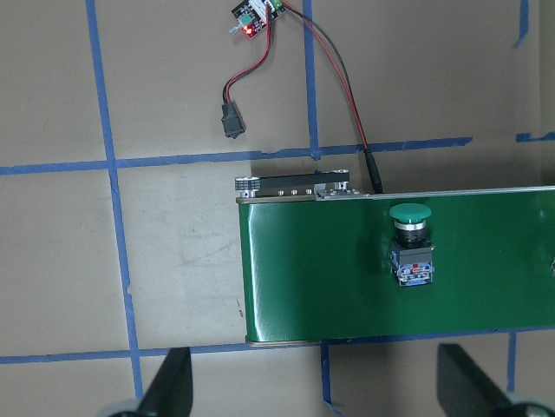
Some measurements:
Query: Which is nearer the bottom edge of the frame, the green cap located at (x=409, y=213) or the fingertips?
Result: the fingertips
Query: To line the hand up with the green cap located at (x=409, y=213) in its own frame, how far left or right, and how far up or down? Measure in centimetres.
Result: right 11.1cm, then up 2.8cm
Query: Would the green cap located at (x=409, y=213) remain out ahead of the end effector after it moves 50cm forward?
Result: no
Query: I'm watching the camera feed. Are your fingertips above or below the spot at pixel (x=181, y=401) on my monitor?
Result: above
